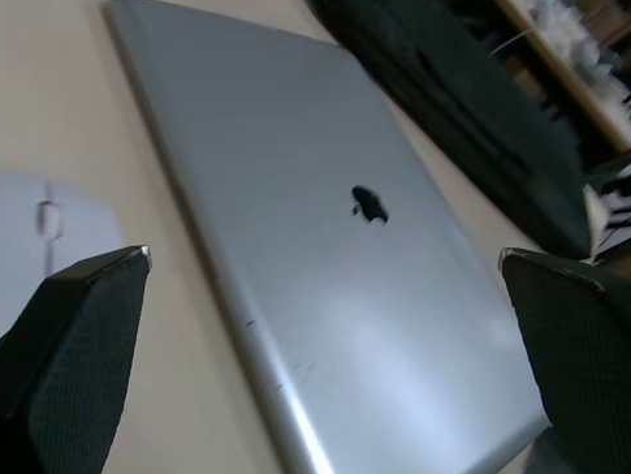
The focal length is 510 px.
Under 10 centimetres from the camera, the point at (165, 137)? Answer yes or no.
no
What's the distance between the point at (521, 292) and the point at (363, 228) in centimeters? Answer in a sentence.
The distance is about 20.0 centimetres.
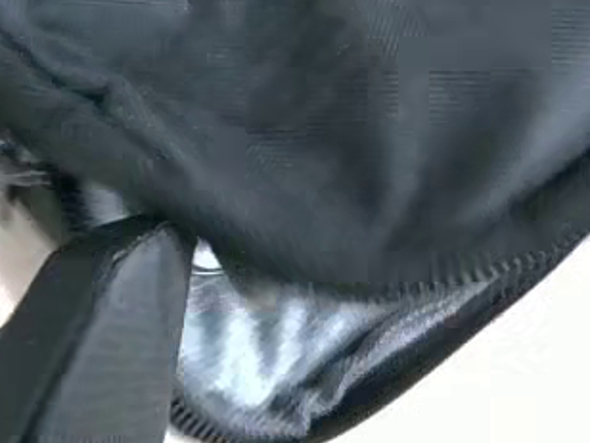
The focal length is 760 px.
Under 30 centimetres from the camera, the point at (125, 64)? Answer yes or no.
yes
What's the distance between the point at (125, 64) and the point at (340, 234) in centimeters? Answer in a sentence.
The distance is about 4.2 centimetres.
